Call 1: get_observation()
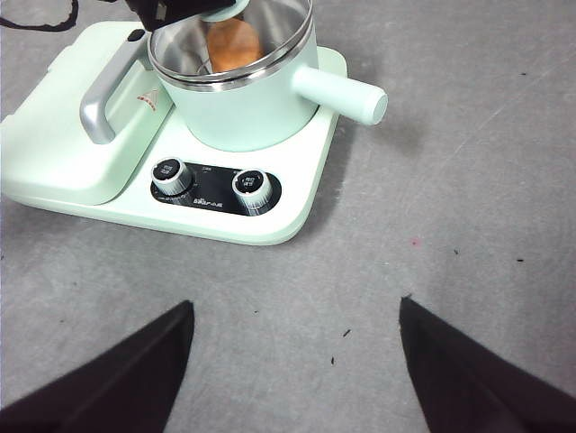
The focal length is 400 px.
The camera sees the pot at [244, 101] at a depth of 14 inches.
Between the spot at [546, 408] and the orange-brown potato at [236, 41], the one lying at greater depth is the orange-brown potato at [236, 41].
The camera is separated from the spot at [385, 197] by 16 inches.
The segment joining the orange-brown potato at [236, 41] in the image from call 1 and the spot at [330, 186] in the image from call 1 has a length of 7 inches.
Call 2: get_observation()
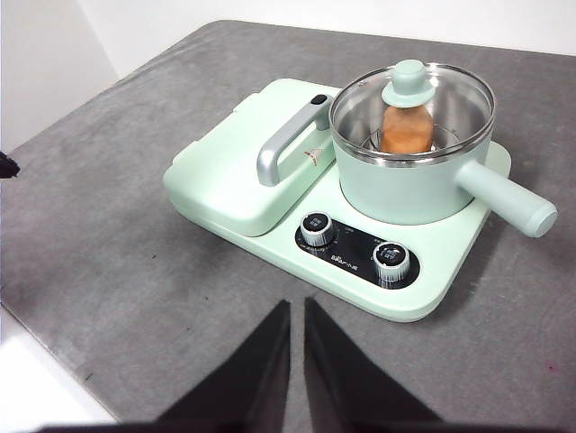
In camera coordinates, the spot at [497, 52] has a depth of 27 inches.
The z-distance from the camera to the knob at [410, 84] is 15 inches.
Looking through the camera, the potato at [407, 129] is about 15 inches away.
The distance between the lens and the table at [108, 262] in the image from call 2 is 21 inches.
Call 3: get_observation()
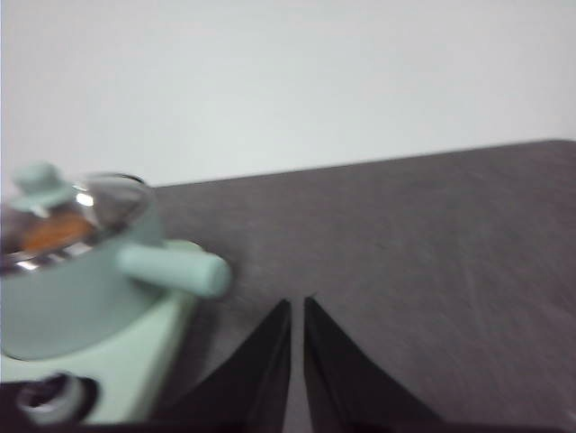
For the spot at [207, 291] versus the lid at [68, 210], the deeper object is the lid at [68, 210].
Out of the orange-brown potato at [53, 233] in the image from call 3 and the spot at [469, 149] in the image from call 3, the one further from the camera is the spot at [469, 149] in the image from call 3.
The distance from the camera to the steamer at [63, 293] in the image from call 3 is 12 inches.
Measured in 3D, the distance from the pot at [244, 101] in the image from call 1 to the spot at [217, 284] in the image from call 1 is 7 inches.
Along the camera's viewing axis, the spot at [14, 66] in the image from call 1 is 26 inches out.
